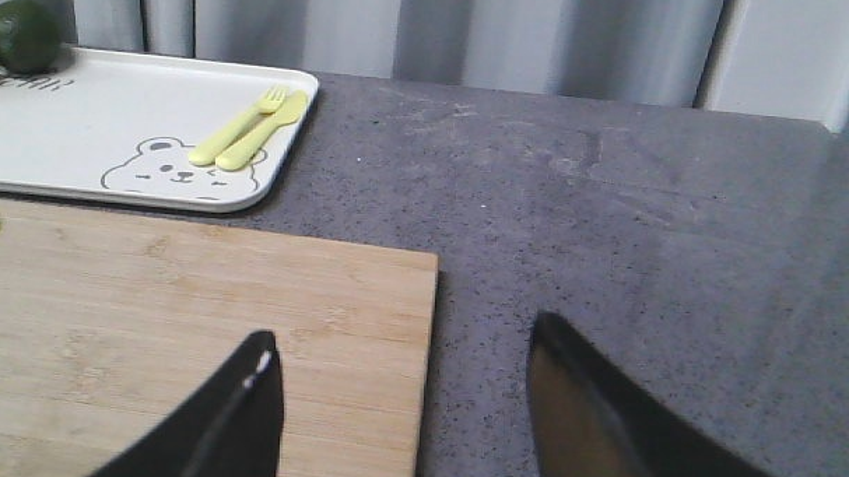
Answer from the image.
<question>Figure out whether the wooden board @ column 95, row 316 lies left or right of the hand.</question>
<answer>Left, judging by the image.</answer>
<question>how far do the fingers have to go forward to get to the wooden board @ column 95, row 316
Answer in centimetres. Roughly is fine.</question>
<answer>22 cm in the pointing direction.</answer>
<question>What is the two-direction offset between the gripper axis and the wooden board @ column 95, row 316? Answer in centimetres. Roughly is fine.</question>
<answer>The gripper should go 16 cm to the left and 12 cm down.</answer>
